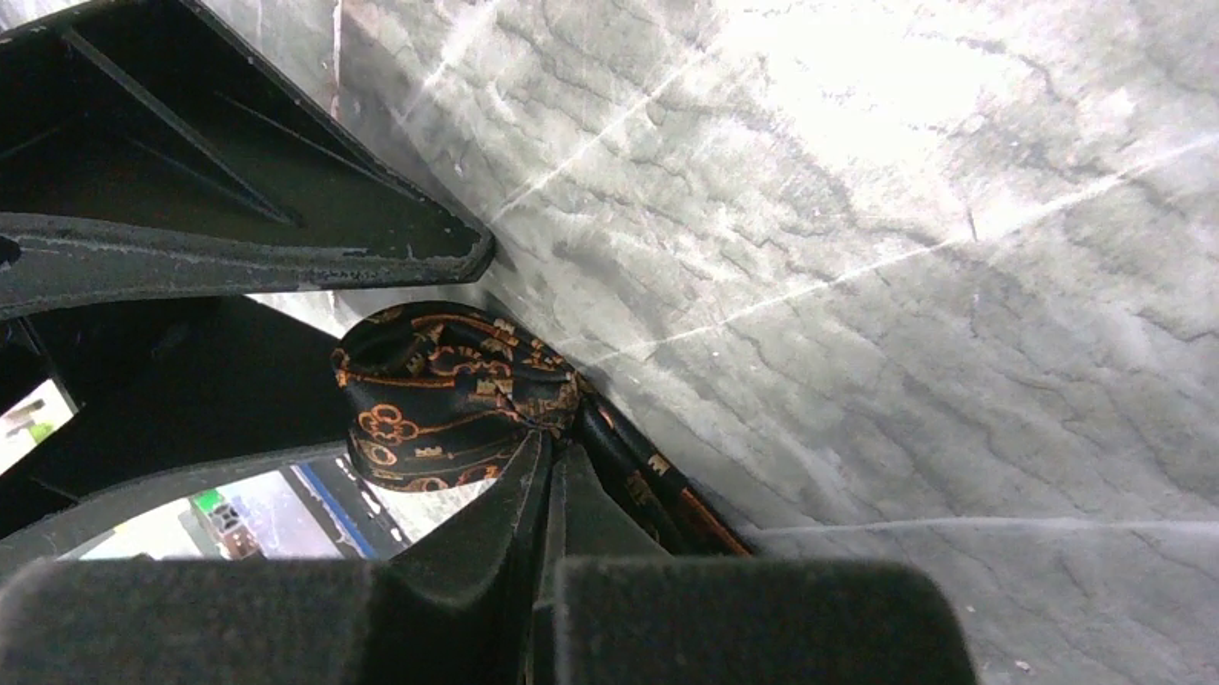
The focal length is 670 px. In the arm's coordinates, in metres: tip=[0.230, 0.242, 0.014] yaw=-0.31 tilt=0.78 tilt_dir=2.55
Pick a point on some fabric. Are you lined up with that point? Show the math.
Fabric: pixel (453, 383)
Where the gripper would land if lowered straight down: (576, 432)
Error right in the picture ≈ -0.015 m
Error up in the picture ≈ 0.018 m
Picture right, in the arm's axes = (cos(yaw), sin(yaw)) = (cos(-0.31), sin(-0.31)) = (0.952, -0.305)
Picture up, in the arm's axes = (-sin(yaw), cos(yaw)) = (0.305, 0.952)
Move = error right × picture right + error up × picture up = -0.015 × (0.952, -0.305) + 0.018 × (0.305, 0.952) = (-0.009, 0.022) m
Goal = tip + move = (0.230, 0.242) + (-0.009, 0.022) = (0.221, 0.264) m
Length of the move = √((-0.009)² + 0.022²) = 0.024 m
Lined up (within 0.02 m)? 0.024 ≥ 0.02, so no
